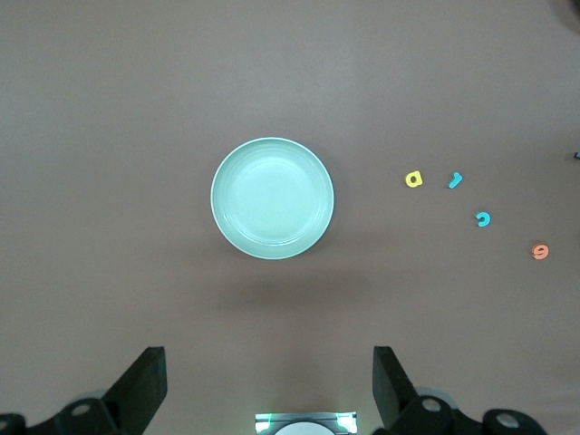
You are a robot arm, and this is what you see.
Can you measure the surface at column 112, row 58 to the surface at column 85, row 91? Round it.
About 3 inches.
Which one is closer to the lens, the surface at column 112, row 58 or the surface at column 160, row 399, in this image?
The surface at column 160, row 399.
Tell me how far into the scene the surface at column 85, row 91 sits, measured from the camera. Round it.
About 22 inches.
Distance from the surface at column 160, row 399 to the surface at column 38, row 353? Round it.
About 27 inches.
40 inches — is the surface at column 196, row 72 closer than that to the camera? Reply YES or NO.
YES.
